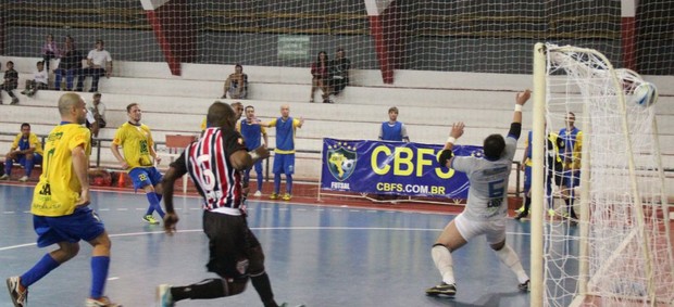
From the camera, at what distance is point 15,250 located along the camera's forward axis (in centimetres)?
1063

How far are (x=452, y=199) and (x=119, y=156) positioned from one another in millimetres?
7371

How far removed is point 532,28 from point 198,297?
1745 centimetres

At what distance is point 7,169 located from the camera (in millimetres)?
19984

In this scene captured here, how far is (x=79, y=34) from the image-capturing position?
85.1 ft

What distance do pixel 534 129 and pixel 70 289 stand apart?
15.2 feet

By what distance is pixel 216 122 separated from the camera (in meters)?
6.81

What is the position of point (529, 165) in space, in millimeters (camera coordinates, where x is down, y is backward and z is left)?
(219, -16078, -3540)

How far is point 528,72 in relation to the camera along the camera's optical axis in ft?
73.9

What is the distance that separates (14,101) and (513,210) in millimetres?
13959

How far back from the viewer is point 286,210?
15.9 meters

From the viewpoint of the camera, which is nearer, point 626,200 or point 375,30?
point 626,200

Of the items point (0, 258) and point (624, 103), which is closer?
point (624, 103)

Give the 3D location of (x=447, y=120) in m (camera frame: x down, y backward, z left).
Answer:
(-0.80, -21.52, -2.71)

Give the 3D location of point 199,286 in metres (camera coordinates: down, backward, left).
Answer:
(1.03, -6.77, 1.06)

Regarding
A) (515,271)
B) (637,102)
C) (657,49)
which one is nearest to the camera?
(637,102)

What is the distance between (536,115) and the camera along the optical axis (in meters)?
7.06

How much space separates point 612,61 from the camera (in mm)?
22000

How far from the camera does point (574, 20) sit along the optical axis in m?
21.9

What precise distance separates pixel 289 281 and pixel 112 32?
727 inches

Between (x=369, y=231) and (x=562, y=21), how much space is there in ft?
36.0

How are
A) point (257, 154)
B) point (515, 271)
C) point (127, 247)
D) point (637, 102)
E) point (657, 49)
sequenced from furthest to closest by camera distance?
point (657, 49) → point (127, 247) → point (515, 271) → point (637, 102) → point (257, 154)
